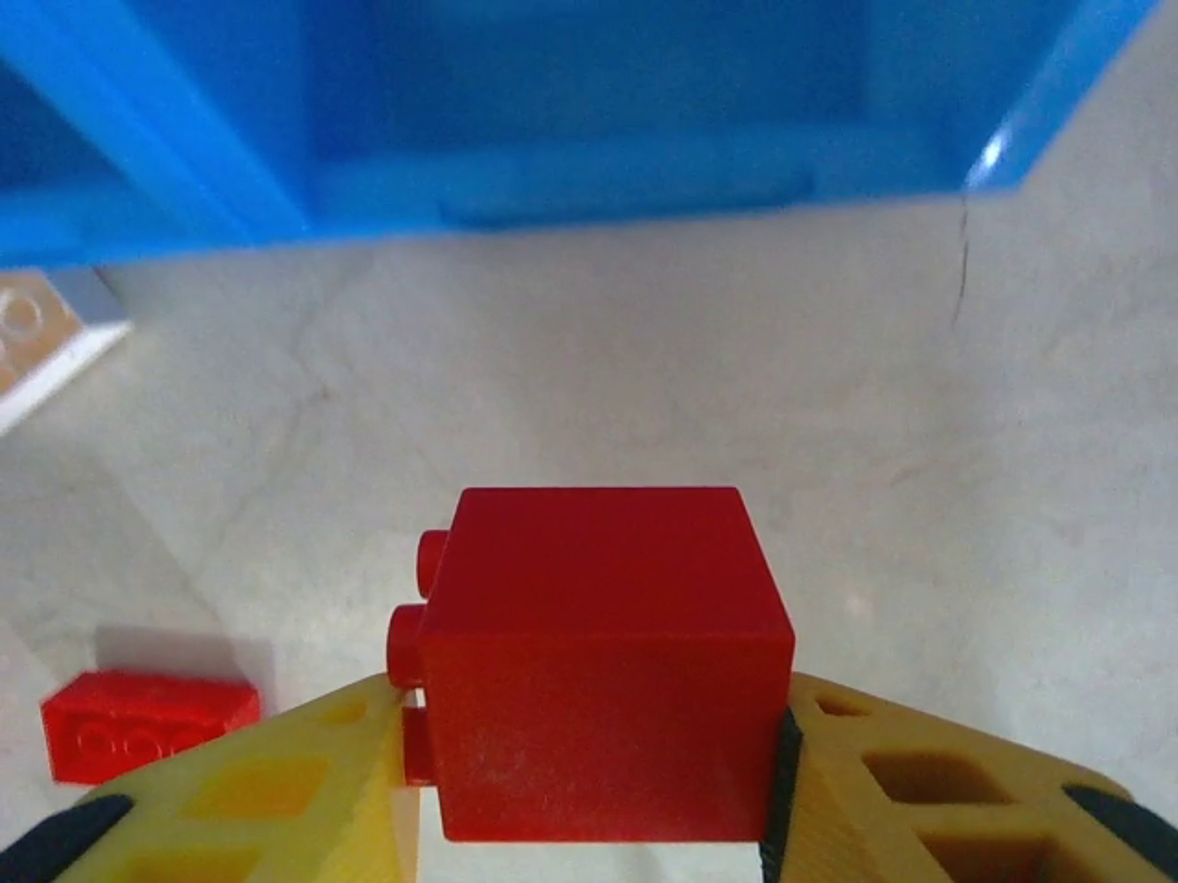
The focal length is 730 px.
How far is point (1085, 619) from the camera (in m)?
0.218
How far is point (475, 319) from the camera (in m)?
0.209
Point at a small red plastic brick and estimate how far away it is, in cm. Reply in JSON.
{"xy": [113, 722], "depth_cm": 23.3}
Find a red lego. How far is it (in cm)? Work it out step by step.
Location: (595, 644)
Edge pixels: (389, 664), (790, 664)
Size in the image = 790 − 389 = 401 px
True size ≈ 4.5 cm
Depth = focal length × true size ÷ size in the image = 730 × 4.5 ÷ 401 = 8.2 cm
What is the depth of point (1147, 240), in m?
0.188
